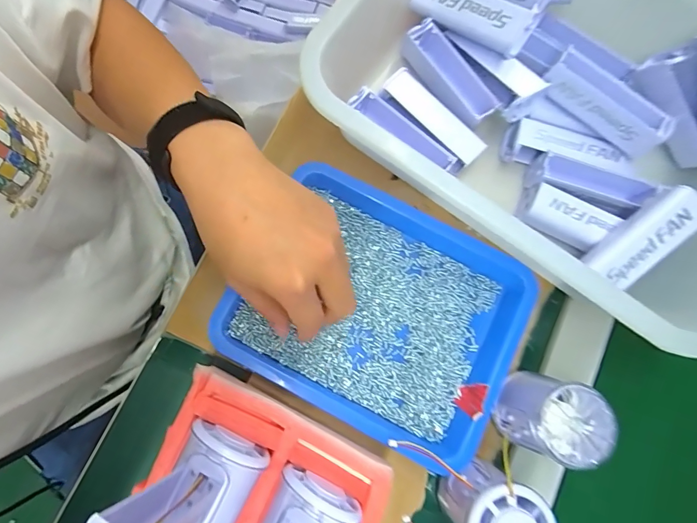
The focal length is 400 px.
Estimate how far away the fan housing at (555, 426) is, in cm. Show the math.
Endpoints: (501, 391), (616, 444)
Real span: about 9.3 cm
Span in pixels = sqrt((616 - 501)^2 + (444 - 391)^2) = 127 px
Depth = focal length * real span / span in pixels = 400 * 9.3 / 127 = 29.3 cm
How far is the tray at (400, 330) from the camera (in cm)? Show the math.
Endpoints: (221, 296), (480, 442)
Real span: about 23.8 cm
Span in pixels = sqrt((480 - 221)^2 + (442 - 296)^2) = 297 px
Depth = focal length * real span / span in pixels = 400 * 23.8 / 297 = 32.1 cm
